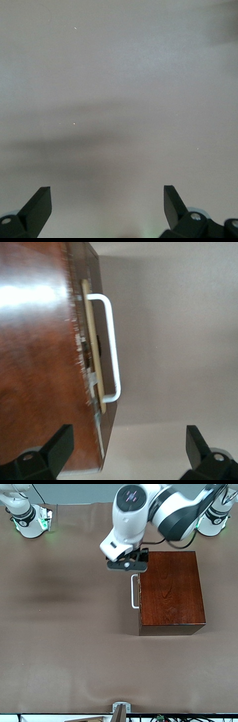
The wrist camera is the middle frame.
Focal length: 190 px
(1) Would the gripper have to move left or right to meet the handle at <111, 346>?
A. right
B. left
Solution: B. left
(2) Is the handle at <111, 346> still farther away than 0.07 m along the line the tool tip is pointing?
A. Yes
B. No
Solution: A. Yes
